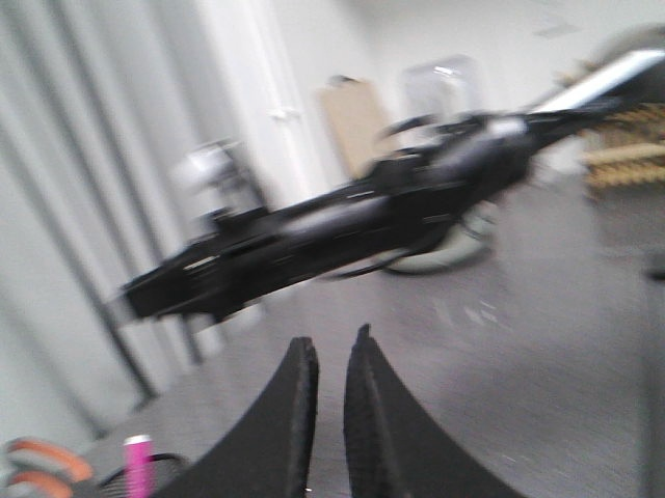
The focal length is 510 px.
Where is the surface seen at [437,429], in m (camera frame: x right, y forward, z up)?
(0.016, 0.079, -0.031)

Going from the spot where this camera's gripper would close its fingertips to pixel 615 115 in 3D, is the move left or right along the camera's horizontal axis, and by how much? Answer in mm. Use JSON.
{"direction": "right", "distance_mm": 194}

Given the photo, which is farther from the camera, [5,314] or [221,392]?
[221,392]

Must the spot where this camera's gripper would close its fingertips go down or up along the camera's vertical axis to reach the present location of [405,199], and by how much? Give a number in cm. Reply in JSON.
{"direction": "up", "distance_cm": 5.3}

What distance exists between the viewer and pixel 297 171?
1.076m

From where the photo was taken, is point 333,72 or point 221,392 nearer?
point 221,392

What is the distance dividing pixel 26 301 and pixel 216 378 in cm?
27.7

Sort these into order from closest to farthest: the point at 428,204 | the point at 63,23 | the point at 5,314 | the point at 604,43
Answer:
the point at 428,204 → the point at 5,314 → the point at 63,23 → the point at 604,43

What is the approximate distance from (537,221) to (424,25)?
0.658 metres

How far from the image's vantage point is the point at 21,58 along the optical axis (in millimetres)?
654

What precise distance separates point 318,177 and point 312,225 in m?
0.763

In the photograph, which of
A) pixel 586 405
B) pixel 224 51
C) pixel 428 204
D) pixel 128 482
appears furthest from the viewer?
pixel 224 51

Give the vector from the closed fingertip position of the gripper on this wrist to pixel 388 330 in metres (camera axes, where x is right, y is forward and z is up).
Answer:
(0.083, 0.653, -0.120)

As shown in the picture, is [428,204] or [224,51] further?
[224,51]

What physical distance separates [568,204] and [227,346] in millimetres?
748

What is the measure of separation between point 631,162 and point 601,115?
0.760m

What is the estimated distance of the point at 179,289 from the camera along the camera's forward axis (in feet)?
1.202

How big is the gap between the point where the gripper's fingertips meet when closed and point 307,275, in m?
0.248

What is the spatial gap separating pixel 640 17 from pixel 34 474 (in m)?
1.369

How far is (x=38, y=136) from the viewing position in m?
0.660

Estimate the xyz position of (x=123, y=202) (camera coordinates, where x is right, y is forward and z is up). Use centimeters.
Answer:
(-30.6, 75.1, 3.7)

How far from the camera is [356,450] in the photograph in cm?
9.4

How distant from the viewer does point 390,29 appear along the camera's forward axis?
1433 mm

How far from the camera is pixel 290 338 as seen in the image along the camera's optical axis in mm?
828

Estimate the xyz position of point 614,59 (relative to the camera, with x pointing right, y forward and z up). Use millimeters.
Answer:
(199, 366, 119)

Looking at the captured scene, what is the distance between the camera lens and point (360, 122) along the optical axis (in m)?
1.258

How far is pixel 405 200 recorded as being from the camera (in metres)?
0.350
